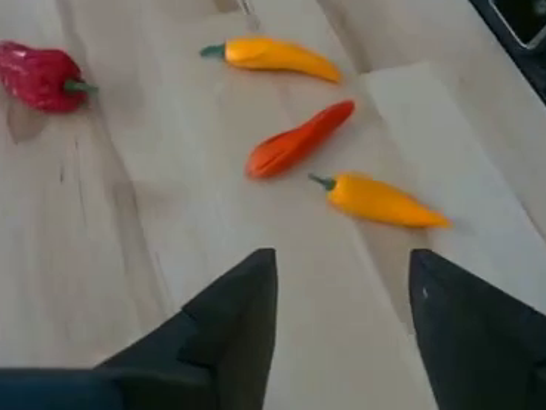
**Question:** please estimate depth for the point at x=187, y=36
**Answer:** About 240 mm.

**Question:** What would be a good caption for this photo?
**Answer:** Colorful peppers lie in front of an open black gripper.

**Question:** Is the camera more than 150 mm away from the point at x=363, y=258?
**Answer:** Yes.

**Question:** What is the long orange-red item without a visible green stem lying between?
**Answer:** It lies between two yellow-orange peppers with green stems.

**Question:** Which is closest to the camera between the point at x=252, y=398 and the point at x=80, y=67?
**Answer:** The point at x=252, y=398.

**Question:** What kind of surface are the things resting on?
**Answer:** They are resting on a pale, wood-look surface.

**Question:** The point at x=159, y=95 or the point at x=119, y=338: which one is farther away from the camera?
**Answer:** The point at x=159, y=95.

